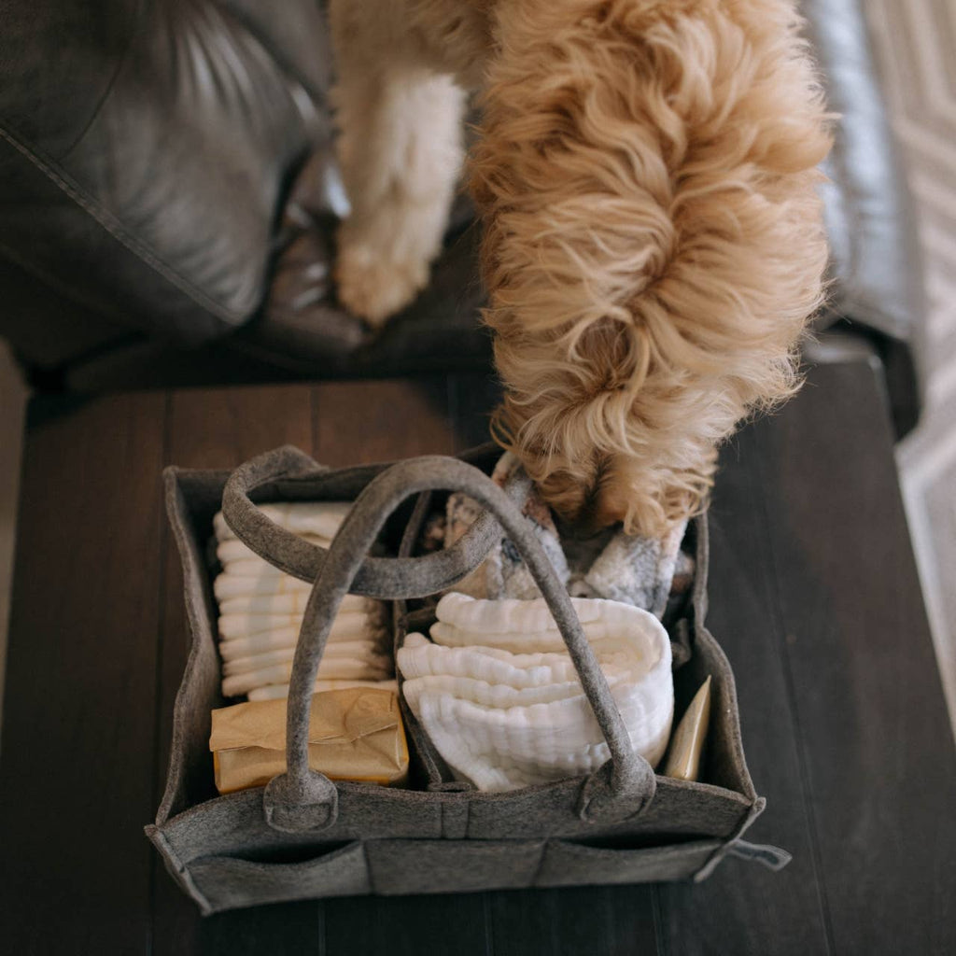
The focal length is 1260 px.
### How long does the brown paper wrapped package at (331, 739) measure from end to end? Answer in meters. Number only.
0.110

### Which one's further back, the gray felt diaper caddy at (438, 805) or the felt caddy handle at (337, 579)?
gray felt diaper caddy

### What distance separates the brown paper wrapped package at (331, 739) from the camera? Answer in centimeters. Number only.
71.1

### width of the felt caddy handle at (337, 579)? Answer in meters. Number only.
0.192

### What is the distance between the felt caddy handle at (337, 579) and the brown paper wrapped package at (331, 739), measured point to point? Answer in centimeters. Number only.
15.5

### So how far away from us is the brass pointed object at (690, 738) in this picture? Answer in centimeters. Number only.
72.9

